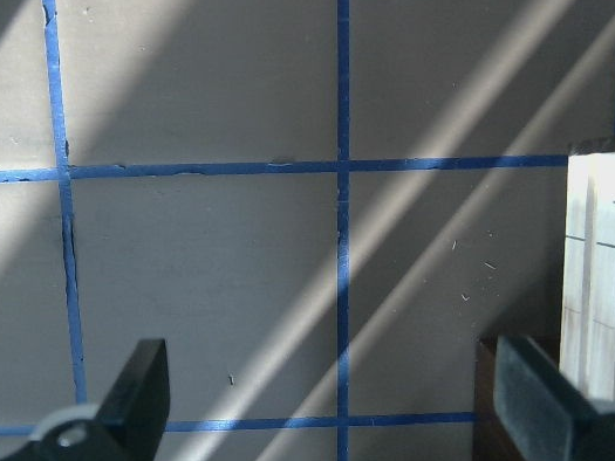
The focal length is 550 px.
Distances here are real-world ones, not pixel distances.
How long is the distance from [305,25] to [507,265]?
0.894ft

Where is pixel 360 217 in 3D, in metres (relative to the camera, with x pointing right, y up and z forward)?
(0.046, 0.012, 0.477)

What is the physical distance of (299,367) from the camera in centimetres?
50.0

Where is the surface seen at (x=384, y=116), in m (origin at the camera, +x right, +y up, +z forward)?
(0.065, 0.096, 0.461)

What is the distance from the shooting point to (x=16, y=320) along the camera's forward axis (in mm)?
477

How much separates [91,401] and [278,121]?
0.997ft

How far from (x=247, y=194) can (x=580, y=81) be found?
298 mm

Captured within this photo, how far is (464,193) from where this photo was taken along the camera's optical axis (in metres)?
0.478

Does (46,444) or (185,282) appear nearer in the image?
(46,444)

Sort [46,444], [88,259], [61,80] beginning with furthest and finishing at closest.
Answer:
[88,259] → [61,80] → [46,444]

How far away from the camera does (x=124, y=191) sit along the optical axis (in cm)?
46.1

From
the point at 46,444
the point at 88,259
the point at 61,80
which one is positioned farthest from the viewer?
the point at 88,259

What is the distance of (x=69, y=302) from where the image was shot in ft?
1.565

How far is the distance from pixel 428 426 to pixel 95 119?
404 mm

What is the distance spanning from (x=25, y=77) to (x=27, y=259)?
153 mm

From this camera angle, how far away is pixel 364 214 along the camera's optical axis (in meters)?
0.477

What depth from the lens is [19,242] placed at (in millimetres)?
464

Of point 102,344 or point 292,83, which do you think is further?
point 102,344

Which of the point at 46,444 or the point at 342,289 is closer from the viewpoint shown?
the point at 46,444

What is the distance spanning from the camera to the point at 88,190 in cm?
45.9

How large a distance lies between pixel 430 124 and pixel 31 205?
1.136ft

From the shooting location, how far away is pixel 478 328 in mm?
502

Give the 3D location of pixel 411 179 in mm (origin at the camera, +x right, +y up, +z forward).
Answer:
(90, 44, 473)
